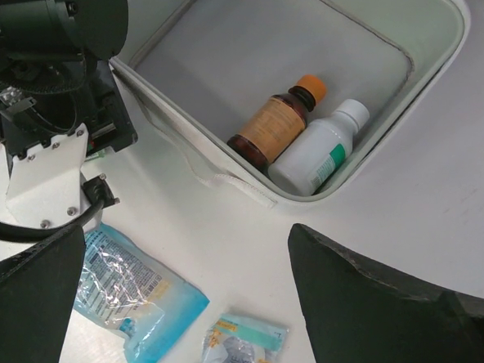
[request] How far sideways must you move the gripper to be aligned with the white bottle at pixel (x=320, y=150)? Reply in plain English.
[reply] Around 4.6 inches to the right.
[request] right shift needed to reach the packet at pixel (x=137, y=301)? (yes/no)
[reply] no
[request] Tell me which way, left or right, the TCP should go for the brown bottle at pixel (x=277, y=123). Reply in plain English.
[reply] Right, that's it.
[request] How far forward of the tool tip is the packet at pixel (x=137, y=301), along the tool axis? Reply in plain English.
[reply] Roughly 1.9 inches.
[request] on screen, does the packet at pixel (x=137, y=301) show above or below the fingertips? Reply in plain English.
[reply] The packet at pixel (x=137, y=301) appears below the fingertips in the picture.
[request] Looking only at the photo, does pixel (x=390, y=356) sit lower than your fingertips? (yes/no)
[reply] Yes.
